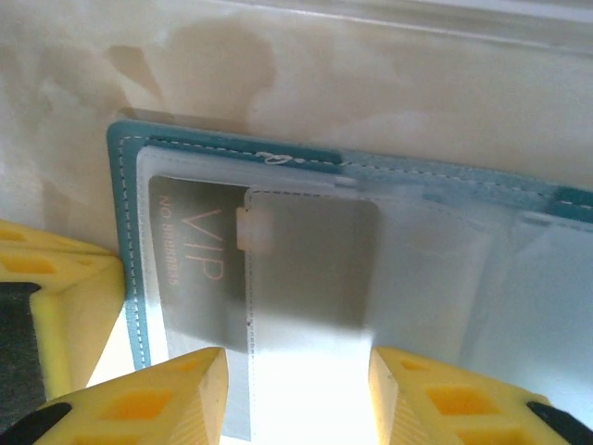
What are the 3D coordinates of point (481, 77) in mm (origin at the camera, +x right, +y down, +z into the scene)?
(36, -29, 70)

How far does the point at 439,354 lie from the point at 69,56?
11.6cm

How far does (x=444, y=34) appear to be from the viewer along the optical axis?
0.07 metres

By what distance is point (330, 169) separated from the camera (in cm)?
8.0

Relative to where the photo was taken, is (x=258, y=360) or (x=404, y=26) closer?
(x=404, y=26)

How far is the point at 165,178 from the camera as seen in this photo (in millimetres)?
87

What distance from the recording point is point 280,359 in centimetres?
10.0

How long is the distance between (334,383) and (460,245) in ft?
0.16

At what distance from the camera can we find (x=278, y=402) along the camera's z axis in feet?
0.35

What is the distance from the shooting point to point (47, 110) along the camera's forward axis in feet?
0.31

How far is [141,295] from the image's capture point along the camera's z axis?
0.340 ft

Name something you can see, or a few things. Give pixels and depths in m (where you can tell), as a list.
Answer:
- loose clear sleeve [315,269]
- clear tray [417,19]
- credit card [199,250]: 0.092 m

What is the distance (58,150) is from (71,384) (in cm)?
6.0

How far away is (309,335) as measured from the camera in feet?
0.31

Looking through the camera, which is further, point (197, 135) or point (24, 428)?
point (197, 135)

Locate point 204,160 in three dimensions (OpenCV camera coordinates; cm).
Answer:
(-2.1, -1.5, 8.4)

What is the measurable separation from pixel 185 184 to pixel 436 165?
0.186ft
